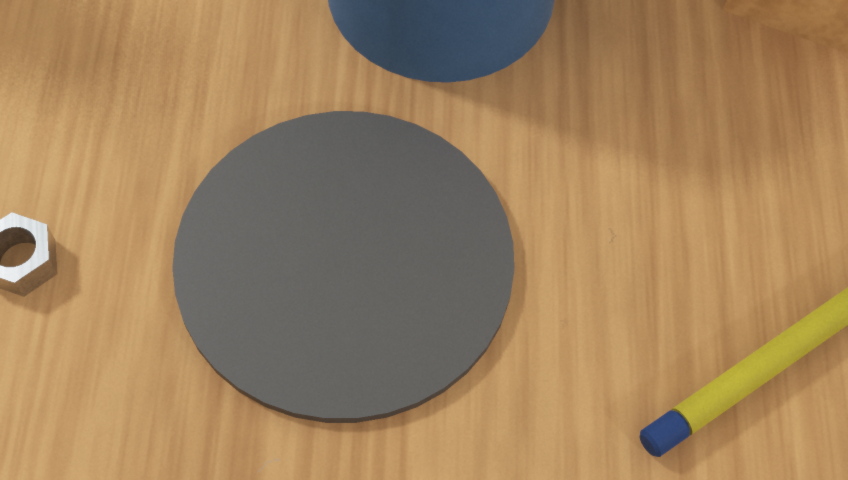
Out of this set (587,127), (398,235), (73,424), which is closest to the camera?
(73,424)

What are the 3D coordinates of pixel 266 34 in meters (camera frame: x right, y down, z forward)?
(-0.050, -0.066, 0.385)

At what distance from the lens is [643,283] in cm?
34.9

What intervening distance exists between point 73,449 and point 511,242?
0.134m

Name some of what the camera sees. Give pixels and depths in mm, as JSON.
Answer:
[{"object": "nut", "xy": [36, 264], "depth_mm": 336}]

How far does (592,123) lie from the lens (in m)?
0.373

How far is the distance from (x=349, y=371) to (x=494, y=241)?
0.058 m

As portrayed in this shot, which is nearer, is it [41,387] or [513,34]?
[41,387]

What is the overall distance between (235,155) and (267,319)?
5.4 centimetres

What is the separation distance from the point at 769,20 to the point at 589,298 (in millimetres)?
117

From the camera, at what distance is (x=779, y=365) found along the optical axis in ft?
1.085

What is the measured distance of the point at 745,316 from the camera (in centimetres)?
34.5

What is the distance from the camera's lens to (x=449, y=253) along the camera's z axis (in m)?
0.347

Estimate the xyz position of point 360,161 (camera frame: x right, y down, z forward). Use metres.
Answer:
(-0.019, -0.023, 0.360)

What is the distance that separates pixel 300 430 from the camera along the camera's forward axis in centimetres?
32.7

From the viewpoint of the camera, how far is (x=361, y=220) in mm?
351

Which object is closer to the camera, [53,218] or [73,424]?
[73,424]

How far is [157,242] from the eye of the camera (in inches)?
13.82
